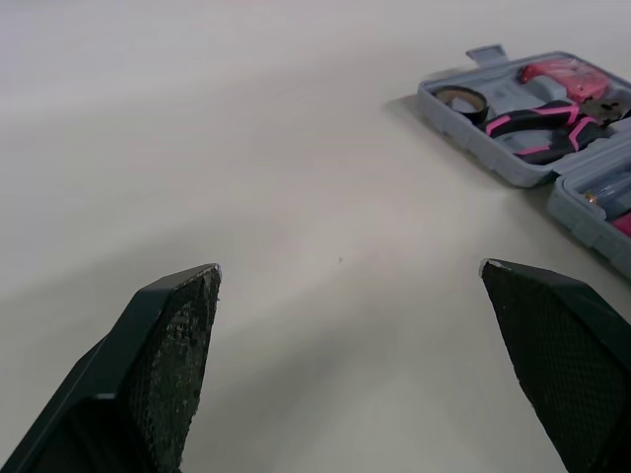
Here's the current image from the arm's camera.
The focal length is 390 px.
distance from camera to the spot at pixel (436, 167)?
About 0.252 meters.
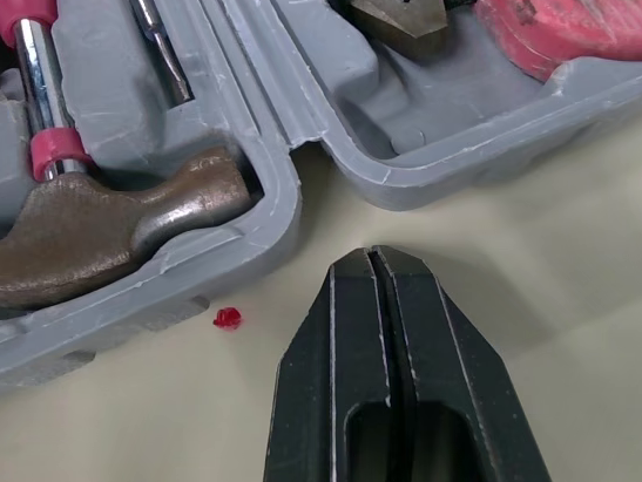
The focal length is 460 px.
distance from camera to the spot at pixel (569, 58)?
About 0.098 meters.
